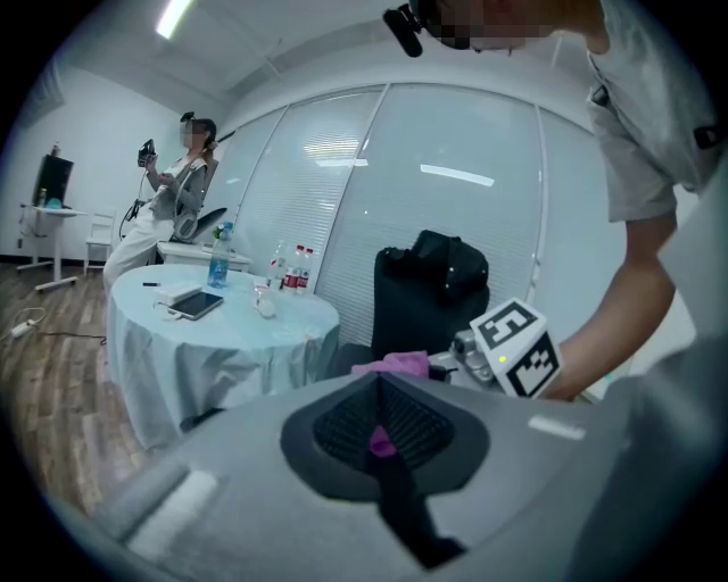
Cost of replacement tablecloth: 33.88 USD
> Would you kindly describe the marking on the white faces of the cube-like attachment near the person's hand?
Black-and-white square marker patterns
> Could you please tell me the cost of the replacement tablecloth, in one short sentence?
The replacement tablecloth costs 33.88 USD.
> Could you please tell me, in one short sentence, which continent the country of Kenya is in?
Kenya is in Africa.
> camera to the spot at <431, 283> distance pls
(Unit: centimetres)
65.3 centimetres
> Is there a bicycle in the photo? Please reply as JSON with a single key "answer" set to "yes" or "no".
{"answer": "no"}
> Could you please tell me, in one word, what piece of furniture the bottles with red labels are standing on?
Table
